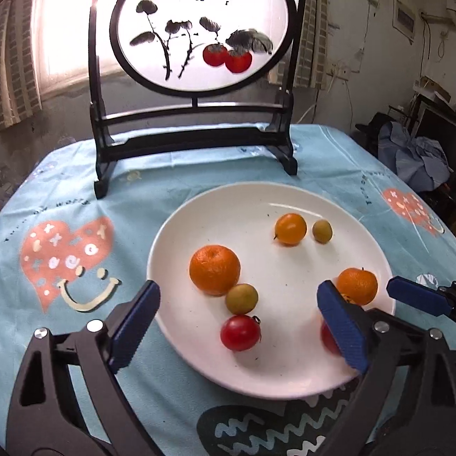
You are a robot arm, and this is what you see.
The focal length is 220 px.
How much is the width of the yellow-green round fruit located at (241, 298)? Roughly is fine.
28 mm.

Determine whether the white plate located at (175, 246) or the yellow-green round fruit located at (241, 298) is closer to the camera.
The yellow-green round fruit.

What's the range from the camera to the small orange fruit located at (290, 229)? Roughly is fine.
236 mm.

As seen in the photo, which lies farther from the camera: the round picture screen located at (199, 46) or the red tomato located at (240, 332)?
The round picture screen.

